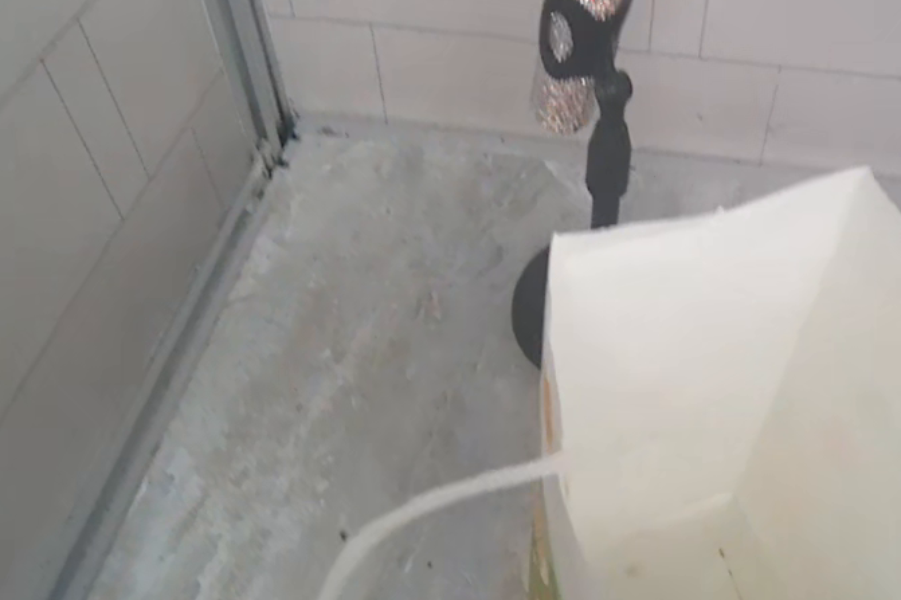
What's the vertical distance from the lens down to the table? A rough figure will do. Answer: 463 mm
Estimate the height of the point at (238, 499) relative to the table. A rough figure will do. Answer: 0 mm
